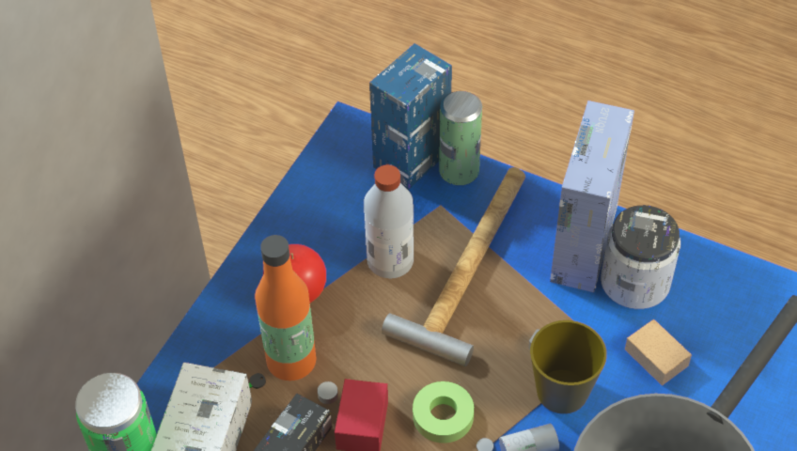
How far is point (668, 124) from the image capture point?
9.079 feet

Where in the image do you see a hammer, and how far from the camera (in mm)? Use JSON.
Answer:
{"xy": [457, 284], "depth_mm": 1704}

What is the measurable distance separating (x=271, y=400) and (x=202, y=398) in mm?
101

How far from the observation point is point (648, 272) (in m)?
1.64

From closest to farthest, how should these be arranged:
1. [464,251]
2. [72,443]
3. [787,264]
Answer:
[464,251], [72,443], [787,264]

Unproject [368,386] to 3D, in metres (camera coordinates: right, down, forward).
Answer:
(-0.034, 0.186, 1.600)

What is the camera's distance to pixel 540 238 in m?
1.78

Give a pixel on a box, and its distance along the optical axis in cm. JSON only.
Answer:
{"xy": [658, 351], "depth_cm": 164.2}

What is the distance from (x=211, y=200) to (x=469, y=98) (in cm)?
103.3

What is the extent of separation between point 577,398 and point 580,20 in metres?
1.51

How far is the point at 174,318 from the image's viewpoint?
2.45m

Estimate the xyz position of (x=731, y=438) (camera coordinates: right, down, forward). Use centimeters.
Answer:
(35.9, 22.9, 149.6)

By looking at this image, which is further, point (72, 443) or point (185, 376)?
point (72, 443)

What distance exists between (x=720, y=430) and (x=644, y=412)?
3.30 inches

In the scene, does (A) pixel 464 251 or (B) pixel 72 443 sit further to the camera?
(B) pixel 72 443

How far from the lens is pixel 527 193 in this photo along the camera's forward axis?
5.981 ft

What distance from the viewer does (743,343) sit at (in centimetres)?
167.9

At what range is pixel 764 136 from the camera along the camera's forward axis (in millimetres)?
2744

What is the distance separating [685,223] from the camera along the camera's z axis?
2.62 meters
